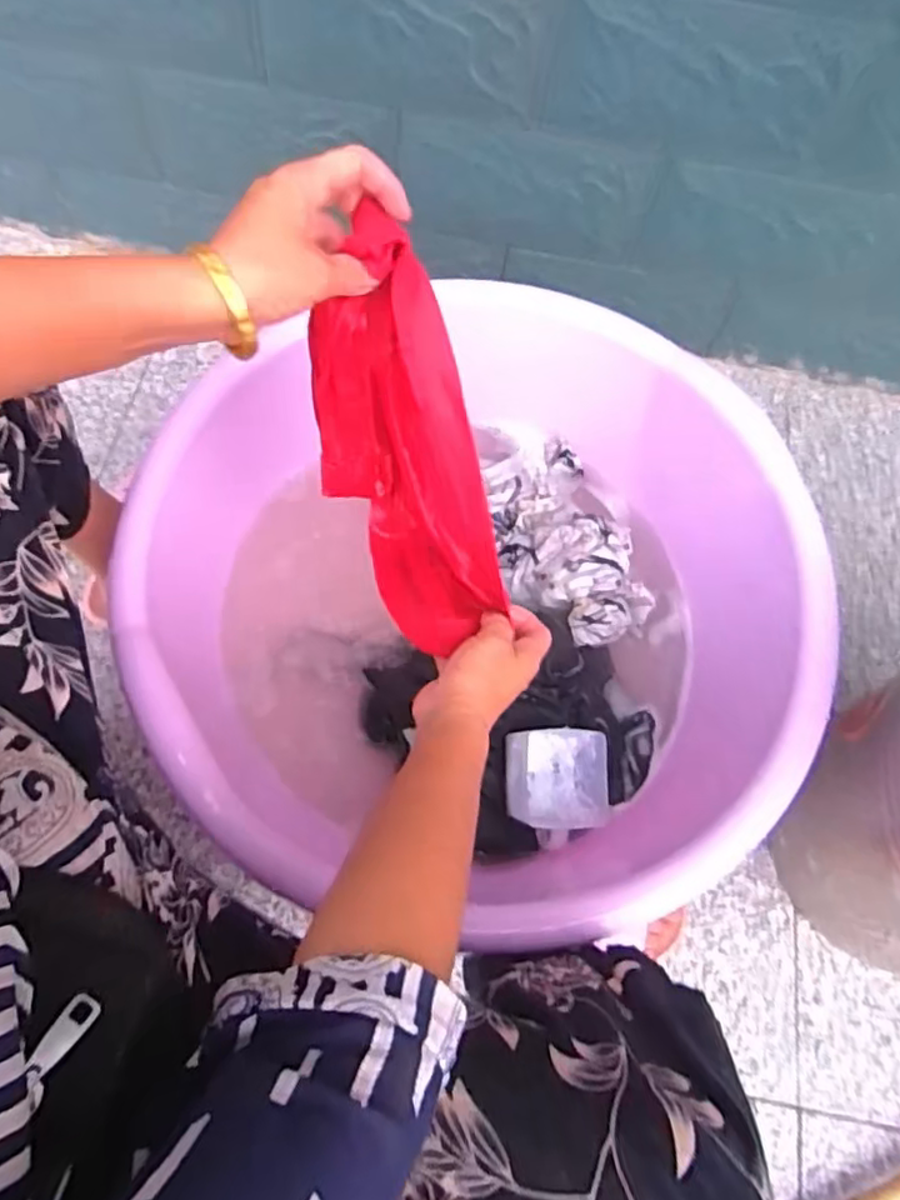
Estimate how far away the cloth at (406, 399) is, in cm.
48.7
